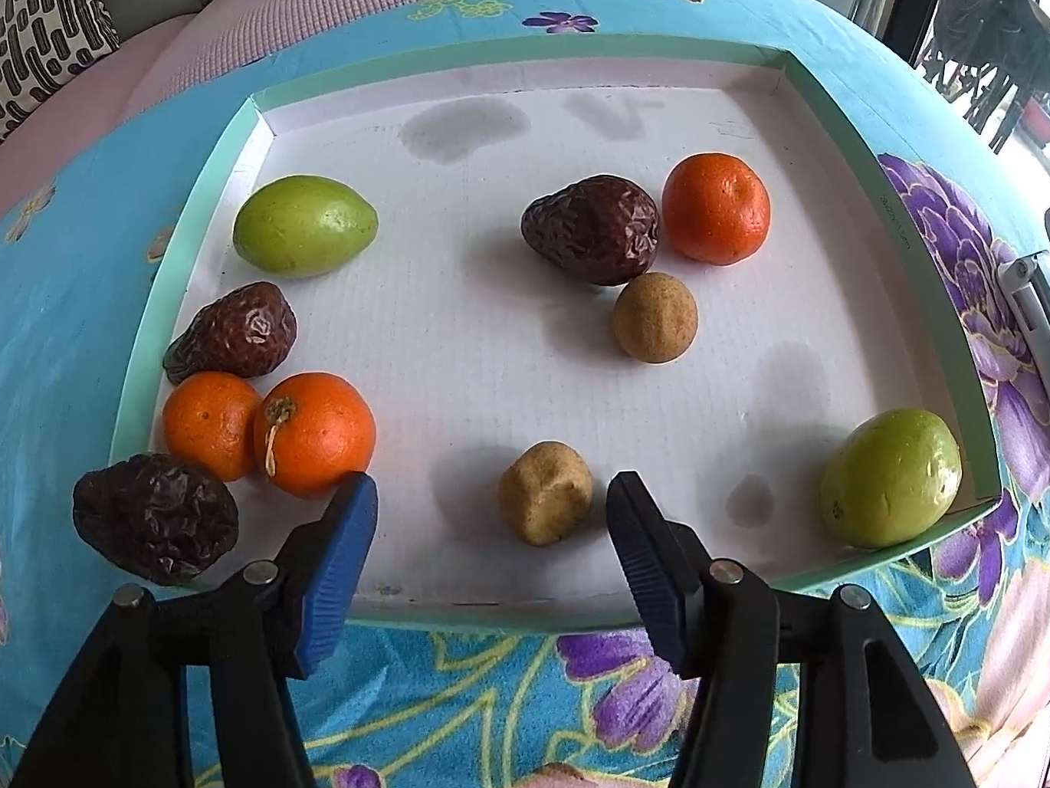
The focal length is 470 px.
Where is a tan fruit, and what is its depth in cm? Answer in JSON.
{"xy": [546, 503], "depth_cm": 11.0}
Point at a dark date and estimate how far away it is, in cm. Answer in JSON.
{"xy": [155, 528], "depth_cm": 9.1}
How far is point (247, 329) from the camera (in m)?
0.136
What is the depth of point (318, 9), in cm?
33.6
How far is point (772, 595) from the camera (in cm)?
6.3
